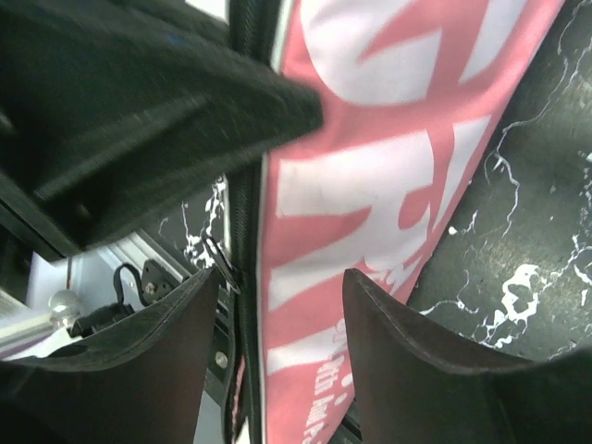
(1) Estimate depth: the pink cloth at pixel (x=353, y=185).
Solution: I'd say 15.0 centimetres.
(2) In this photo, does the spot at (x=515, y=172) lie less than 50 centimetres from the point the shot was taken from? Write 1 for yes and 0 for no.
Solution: 1
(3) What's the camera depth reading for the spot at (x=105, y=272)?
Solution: That's 63.8 centimetres.
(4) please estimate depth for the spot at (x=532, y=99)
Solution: Close to 26.0 centimetres.
